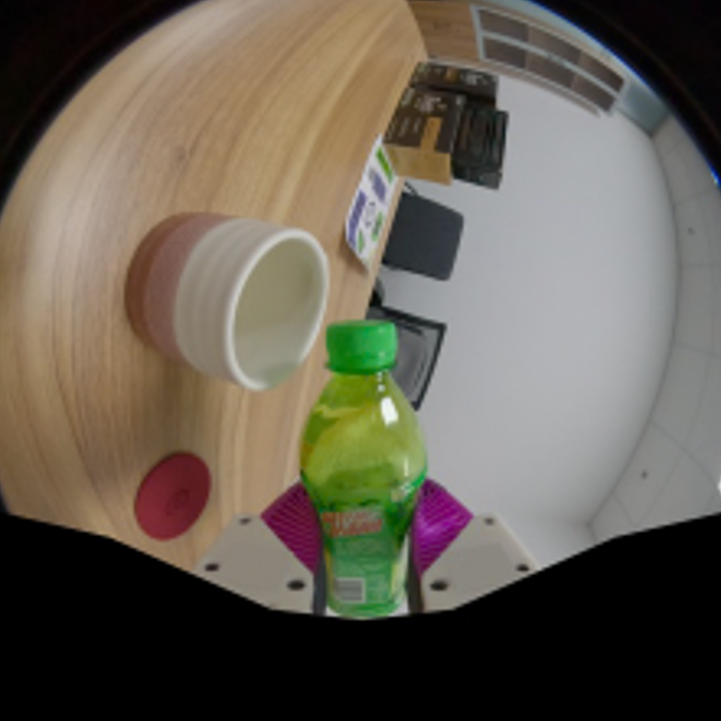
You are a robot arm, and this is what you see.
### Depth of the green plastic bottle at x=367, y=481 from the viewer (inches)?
About 3.8 in.

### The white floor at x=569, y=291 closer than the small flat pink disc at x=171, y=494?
No.

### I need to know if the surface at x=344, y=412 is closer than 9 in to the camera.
Yes.

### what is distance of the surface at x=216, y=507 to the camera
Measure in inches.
About 9.2 in.

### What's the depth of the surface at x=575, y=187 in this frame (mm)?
About 1041 mm.

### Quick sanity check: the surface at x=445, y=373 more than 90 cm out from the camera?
Yes.

